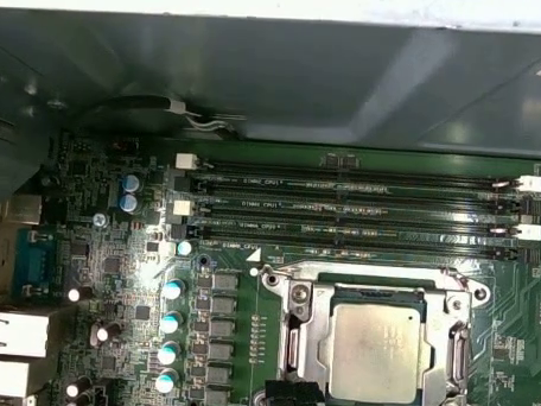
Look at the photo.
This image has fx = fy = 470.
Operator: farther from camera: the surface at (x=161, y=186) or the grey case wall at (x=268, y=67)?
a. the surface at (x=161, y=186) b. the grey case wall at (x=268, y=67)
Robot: a
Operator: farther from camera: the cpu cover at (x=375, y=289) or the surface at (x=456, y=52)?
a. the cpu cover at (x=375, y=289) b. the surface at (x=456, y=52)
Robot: a
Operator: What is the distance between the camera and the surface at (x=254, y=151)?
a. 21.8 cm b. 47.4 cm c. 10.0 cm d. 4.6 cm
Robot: a
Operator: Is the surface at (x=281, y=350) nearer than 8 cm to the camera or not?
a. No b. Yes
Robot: a
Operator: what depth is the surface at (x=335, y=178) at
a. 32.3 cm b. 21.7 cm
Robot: b
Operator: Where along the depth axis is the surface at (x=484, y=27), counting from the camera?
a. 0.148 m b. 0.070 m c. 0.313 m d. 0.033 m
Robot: b
